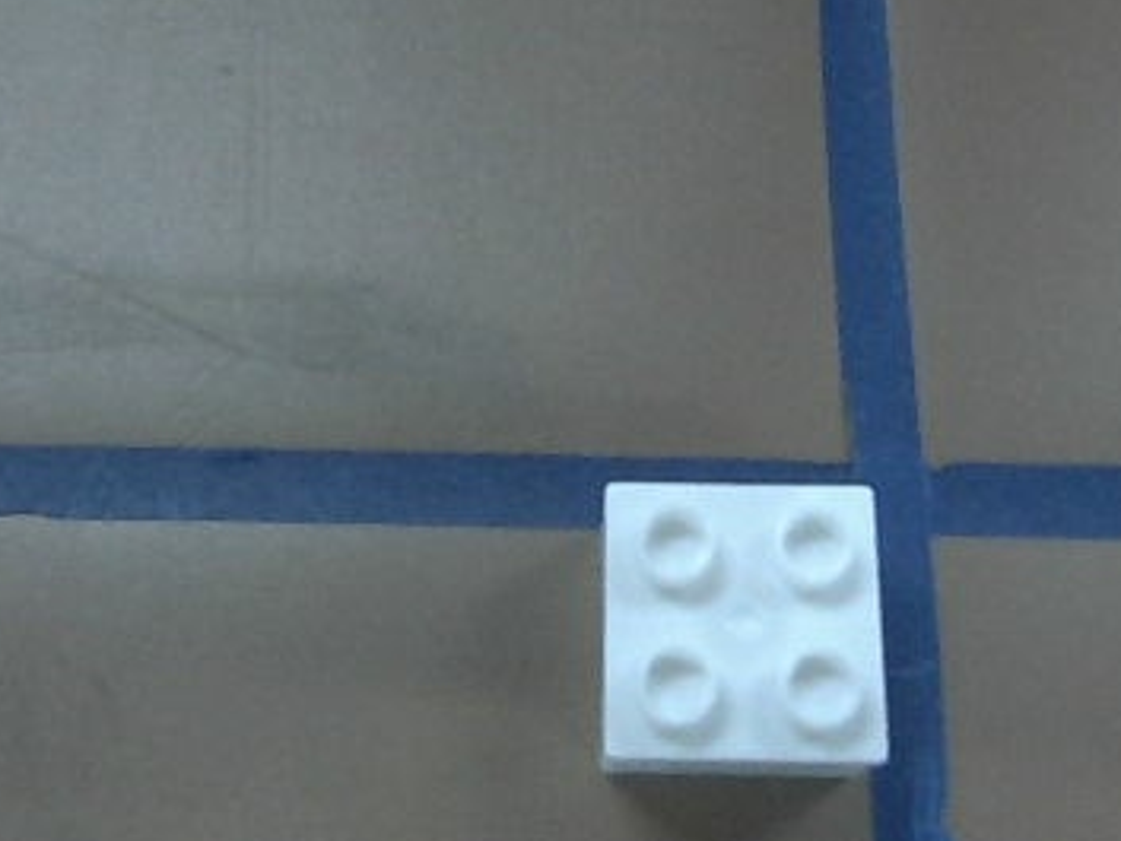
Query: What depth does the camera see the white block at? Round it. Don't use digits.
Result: Seventeen centimetres.
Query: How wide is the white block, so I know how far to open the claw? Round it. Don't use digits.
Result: Three centimetres.
